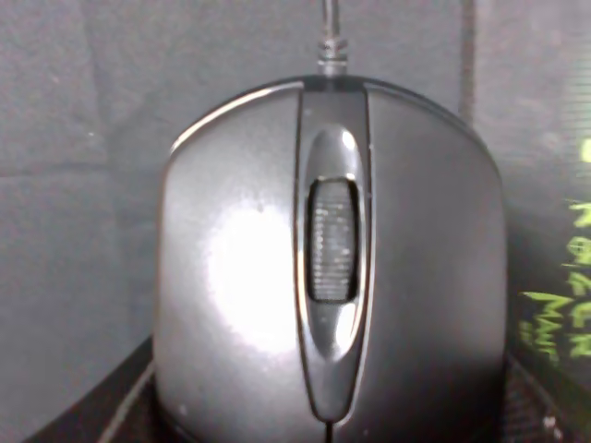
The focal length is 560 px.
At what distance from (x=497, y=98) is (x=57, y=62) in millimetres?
185

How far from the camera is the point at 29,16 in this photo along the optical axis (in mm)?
232

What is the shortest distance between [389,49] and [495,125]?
0.184ft

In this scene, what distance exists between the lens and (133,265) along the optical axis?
24.8 centimetres

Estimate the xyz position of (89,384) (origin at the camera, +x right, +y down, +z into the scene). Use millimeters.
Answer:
(-95, 73, 255)

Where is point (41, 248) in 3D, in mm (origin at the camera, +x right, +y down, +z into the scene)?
(-113, 11, 246)

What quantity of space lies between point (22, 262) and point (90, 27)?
105 millimetres

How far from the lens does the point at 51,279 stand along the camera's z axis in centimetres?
24.8

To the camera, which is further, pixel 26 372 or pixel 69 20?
pixel 26 372

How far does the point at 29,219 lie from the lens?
0.800ft

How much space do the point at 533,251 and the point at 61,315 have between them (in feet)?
0.69

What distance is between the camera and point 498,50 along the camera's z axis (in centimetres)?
23.7

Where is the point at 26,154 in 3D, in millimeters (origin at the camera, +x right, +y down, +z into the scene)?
(-116, -29, 240)

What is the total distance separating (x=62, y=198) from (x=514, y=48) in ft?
0.66

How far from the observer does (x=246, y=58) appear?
237 mm

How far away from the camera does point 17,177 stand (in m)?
0.24

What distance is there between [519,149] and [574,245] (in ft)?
0.17

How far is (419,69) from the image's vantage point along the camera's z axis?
0.24 m

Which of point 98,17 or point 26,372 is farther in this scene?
point 26,372

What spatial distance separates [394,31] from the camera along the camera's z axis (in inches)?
9.31

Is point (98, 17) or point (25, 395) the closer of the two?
point (98, 17)
